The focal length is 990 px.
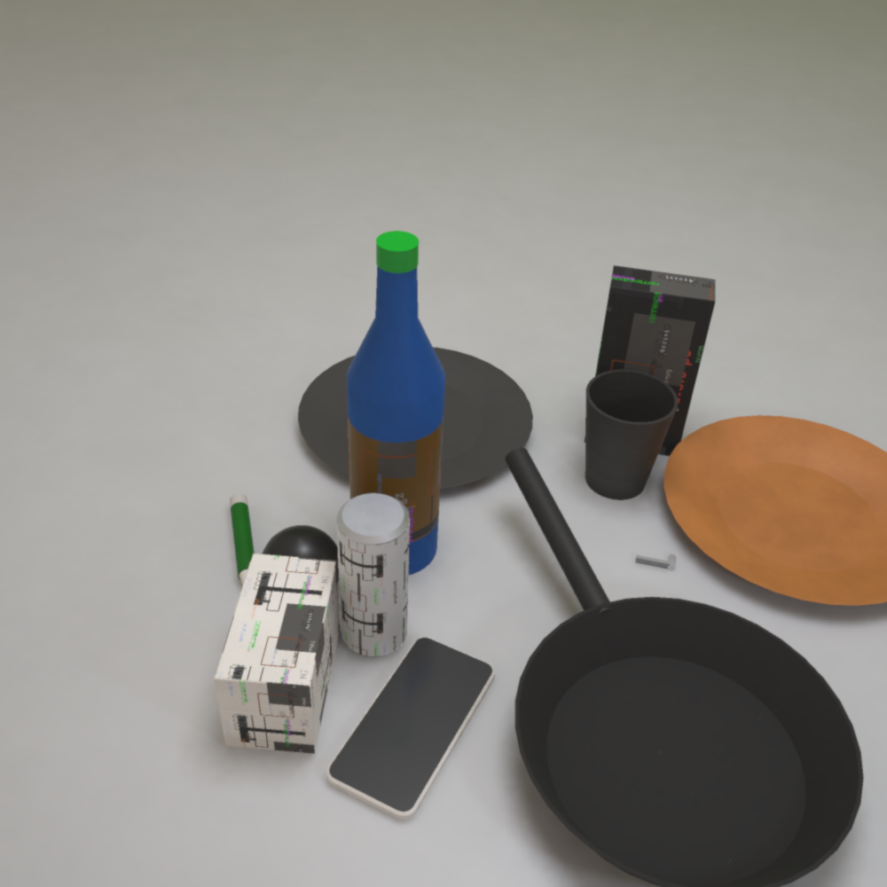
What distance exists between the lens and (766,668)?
0.761m

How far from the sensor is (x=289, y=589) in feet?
2.400

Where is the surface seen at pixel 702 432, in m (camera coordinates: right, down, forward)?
(0.259, -0.011, 0.991)

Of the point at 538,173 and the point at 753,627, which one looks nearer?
the point at 753,627

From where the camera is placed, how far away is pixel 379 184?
1447 millimetres

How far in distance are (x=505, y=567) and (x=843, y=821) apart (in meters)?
0.333

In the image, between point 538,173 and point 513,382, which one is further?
point 538,173

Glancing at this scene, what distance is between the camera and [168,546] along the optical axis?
870mm

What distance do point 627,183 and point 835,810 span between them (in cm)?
103.8

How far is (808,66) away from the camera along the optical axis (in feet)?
6.315

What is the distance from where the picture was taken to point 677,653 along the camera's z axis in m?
0.790

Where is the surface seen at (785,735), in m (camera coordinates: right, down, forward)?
(0.255, 0.218, 0.739)

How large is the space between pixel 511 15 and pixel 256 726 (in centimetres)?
181.5

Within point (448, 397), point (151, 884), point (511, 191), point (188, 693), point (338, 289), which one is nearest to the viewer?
point (151, 884)

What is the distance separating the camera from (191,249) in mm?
1279

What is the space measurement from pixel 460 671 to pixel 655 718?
0.151 meters

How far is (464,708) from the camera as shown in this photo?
742mm
